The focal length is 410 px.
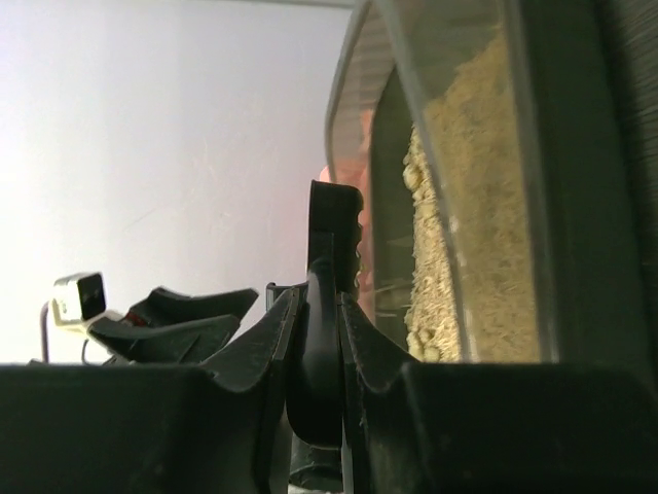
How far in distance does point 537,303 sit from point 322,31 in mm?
819

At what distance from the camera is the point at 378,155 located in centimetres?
39.9

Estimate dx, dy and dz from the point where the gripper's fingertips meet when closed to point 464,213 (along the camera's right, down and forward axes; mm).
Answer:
(60, -34, 17)

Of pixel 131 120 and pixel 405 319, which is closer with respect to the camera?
pixel 405 319

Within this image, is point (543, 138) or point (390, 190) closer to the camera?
point (543, 138)

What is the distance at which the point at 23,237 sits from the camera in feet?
2.43

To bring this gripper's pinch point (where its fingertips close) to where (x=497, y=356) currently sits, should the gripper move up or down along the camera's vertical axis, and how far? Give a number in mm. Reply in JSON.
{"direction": "down", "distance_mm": 23}

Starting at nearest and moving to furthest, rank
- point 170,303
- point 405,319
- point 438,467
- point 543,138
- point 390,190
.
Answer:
point 438,467 → point 543,138 → point 405,319 → point 390,190 → point 170,303

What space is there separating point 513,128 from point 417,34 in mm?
60

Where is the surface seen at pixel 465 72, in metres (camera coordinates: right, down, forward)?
(0.061, -0.077, 0.173)

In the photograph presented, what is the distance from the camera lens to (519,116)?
16.2 centimetres

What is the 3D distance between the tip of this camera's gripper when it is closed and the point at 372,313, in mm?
229

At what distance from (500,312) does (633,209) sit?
85 mm

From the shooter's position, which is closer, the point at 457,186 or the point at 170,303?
the point at 457,186

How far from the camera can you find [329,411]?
0.09m

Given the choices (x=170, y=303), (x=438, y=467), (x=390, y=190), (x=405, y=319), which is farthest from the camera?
(x=170, y=303)

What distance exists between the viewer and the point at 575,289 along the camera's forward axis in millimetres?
147

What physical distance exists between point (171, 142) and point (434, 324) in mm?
648

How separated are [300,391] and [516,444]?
2.53 inches

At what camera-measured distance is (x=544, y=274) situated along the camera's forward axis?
150 mm

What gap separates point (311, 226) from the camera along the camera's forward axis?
0.19 meters

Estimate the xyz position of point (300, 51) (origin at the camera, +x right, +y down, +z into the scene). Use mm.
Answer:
(-46, -403, 812)

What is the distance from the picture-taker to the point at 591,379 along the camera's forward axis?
3.4 cm

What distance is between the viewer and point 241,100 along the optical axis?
2.612ft

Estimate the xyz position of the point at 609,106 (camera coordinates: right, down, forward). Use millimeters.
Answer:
(129, -66, 180)

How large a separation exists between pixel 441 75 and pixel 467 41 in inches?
0.73

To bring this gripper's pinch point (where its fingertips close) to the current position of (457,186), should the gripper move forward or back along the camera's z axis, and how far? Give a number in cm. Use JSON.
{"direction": "forward", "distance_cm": 1.9}
